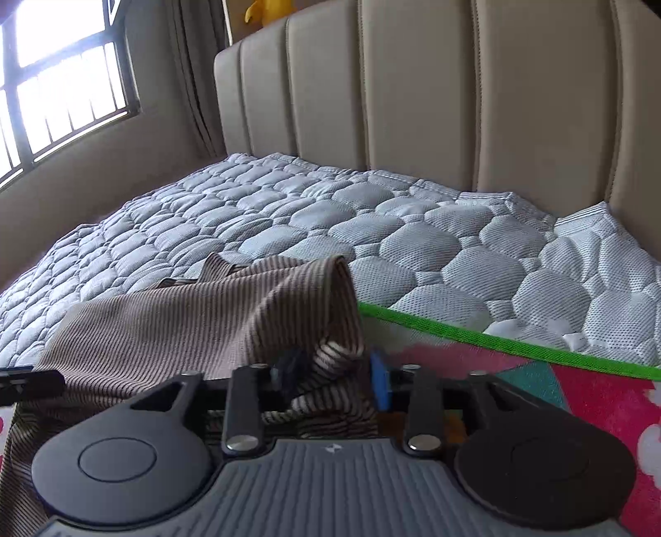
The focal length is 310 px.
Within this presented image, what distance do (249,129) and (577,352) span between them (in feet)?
2.526

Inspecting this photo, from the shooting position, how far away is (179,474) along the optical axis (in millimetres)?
44

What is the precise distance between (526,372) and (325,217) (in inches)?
10.84

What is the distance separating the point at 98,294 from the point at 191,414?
1.185ft

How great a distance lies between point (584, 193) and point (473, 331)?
0.831ft

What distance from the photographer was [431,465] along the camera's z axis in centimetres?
5.0

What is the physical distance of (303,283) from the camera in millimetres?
132

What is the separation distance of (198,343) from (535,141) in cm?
39.1

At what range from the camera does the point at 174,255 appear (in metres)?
0.361

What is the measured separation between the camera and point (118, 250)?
40.4 centimetres

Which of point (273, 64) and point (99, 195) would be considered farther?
point (99, 195)

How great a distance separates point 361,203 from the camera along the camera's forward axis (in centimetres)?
38.6

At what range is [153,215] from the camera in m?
0.513

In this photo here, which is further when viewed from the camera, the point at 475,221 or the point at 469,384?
the point at 475,221

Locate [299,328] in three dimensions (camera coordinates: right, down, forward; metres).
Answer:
(-0.014, 0.020, 0.128)

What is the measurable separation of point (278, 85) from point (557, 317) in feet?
2.048

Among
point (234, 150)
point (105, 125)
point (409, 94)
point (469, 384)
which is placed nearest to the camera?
point (469, 384)

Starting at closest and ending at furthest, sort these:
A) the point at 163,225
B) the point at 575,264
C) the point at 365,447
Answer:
the point at 365,447, the point at 575,264, the point at 163,225

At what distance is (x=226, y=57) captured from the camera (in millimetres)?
618

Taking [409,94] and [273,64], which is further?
[273,64]

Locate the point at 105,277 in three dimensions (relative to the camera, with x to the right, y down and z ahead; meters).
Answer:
(-0.320, -0.004, 0.345)

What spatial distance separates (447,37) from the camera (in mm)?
284

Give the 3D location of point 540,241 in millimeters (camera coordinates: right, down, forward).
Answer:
(217, -41, 270)
